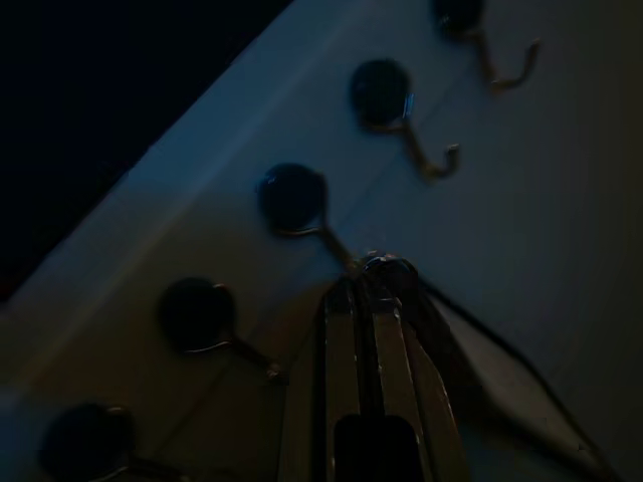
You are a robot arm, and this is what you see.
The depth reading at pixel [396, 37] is 12.6 cm.
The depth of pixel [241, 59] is 11.2 cm.
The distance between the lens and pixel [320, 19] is 11.8 cm.
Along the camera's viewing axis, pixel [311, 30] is 11.8 cm out.
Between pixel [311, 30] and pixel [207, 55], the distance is 3.2 cm.
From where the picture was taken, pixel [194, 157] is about 10.9 cm away.
